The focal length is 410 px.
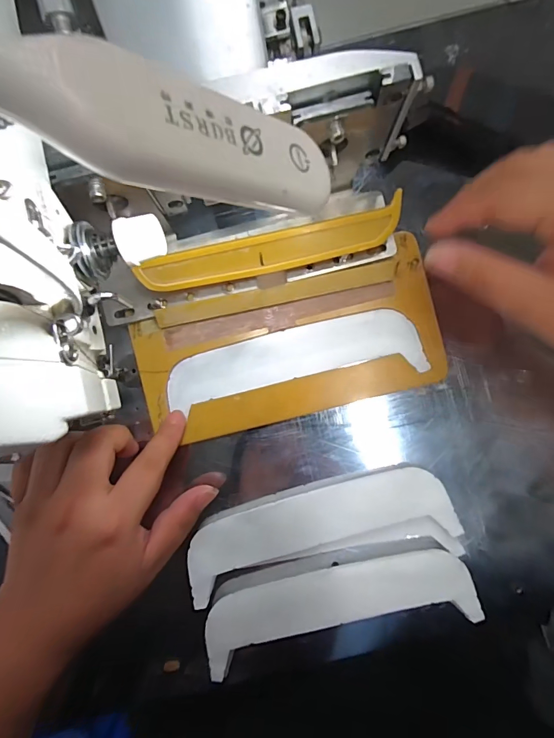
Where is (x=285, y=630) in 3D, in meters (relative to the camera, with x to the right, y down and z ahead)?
(0.006, 0.186, 0.288)

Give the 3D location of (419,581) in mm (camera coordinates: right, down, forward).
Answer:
(102, 152, 291)

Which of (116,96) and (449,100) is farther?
(449,100)

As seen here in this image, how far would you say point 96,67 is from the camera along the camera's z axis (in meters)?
0.08

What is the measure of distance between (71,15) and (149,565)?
0.33m

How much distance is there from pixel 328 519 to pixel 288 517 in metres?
0.03

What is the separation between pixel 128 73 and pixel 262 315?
22.6 cm

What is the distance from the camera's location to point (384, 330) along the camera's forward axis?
0.31m

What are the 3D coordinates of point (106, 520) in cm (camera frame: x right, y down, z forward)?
(-10.2, 9.1, 24.4)

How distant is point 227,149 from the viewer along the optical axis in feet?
0.35

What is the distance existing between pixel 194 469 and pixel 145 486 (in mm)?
84

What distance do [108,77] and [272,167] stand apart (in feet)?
0.16

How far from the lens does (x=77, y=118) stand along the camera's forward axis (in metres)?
0.08

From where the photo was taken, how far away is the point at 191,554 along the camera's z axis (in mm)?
294

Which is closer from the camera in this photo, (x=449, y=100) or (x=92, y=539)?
(x=92, y=539)

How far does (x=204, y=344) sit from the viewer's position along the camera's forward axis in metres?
0.31

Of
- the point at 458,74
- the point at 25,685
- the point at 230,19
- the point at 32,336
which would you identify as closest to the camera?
the point at 32,336

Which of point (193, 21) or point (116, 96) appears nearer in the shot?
point (116, 96)

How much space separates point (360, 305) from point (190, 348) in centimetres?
13.5

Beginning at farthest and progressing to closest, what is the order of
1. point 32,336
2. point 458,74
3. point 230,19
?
point 458,74 > point 230,19 > point 32,336

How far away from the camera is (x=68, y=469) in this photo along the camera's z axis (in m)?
0.25

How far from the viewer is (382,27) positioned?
1.039 ft

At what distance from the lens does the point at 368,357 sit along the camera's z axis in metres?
0.31
